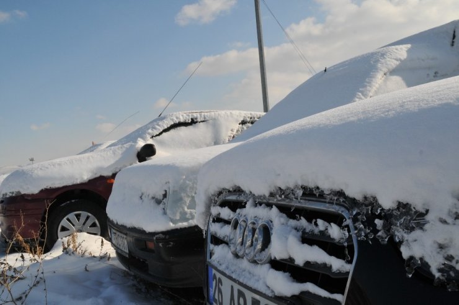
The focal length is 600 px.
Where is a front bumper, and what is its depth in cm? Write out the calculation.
Position in the image: (164, 255)
Edges: (112, 243), (203, 264)
Span in pixels = sqrt((203 - 112)**2 + (264 - 243)**2) = 93 px
Physical span ~ 58.3 cm
Distance from the camera = focal length * physical span / span in pixels = 600 * 58.3 / 93 = 376.1 cm
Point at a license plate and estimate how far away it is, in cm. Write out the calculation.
Position in the image: (120, 241)
Edges: (112, 228), (126, 256)
Span in pixels = sqrt((126 - 112)**2 + (256 - 228)**2) = 31 px
Physical span ~ 22.3 cm
Distance from the camera = focal length * physical span / span in pixels = 600 * 22.3 / 31 = 431.6 cm
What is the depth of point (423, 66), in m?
4.482
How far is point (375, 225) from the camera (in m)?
2.353
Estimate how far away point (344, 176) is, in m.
2.394
